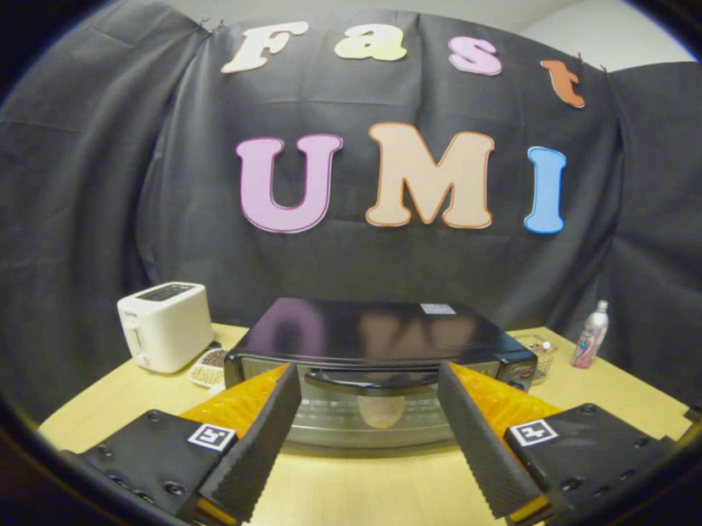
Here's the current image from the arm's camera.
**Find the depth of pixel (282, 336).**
approx. 307 mm

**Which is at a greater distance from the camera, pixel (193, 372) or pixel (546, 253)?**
pixel (546, 253)

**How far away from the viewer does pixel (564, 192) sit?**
approx. 669 mm

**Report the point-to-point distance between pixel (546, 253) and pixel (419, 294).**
approx. 437 mm

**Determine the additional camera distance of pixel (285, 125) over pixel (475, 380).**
approx. 548 mm

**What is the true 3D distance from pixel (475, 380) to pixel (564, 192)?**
approx. 890 mm

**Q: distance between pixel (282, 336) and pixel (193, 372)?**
approx. 304 mm

